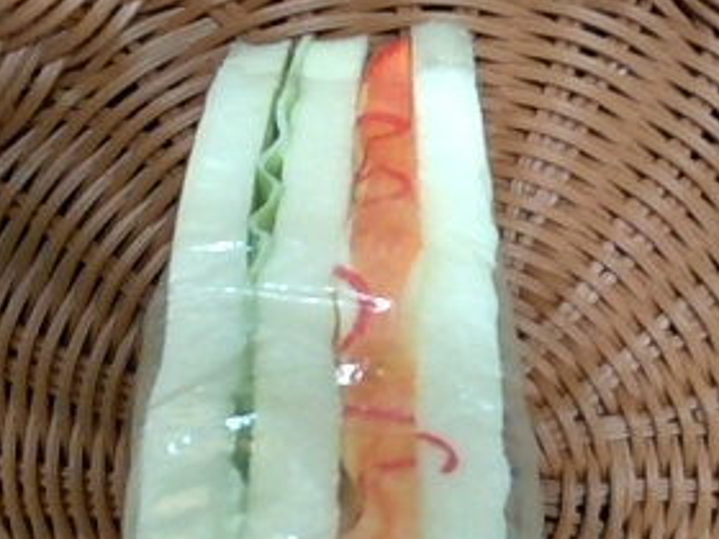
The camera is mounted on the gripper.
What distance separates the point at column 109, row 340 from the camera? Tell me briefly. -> Looks like 21.6cm.
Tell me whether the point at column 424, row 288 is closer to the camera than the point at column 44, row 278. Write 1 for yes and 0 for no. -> 1
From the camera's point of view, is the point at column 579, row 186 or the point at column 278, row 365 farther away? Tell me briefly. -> Looks like the point at column 579, row 186.
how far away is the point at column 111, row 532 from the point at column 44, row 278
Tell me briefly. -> Around 5.8cm.
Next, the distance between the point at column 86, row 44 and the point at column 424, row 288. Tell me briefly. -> About 10.1cm apart.
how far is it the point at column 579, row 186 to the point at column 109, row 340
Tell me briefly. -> ~10.5cm
